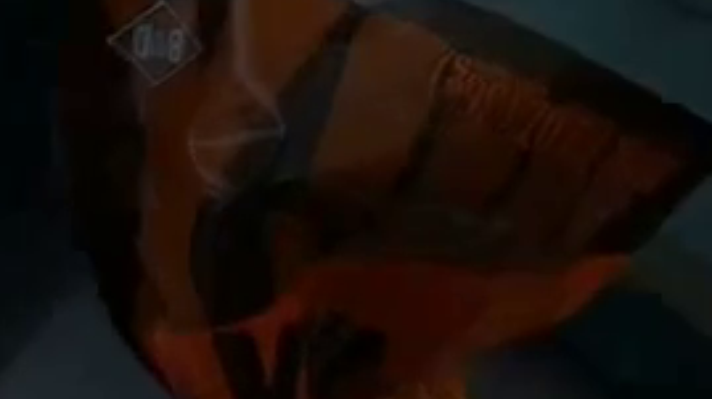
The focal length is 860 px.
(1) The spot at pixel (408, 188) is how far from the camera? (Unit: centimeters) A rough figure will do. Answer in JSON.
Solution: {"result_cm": 9}
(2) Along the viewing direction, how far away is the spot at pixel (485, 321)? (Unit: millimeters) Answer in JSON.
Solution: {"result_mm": 100}
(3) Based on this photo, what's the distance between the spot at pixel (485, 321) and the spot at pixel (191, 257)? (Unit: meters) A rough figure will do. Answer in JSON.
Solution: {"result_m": 0.03}
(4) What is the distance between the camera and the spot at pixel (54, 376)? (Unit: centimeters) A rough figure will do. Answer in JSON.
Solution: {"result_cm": 22}
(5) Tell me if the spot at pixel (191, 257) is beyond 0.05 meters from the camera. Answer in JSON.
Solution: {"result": true}
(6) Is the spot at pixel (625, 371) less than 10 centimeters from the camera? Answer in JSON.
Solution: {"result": false}
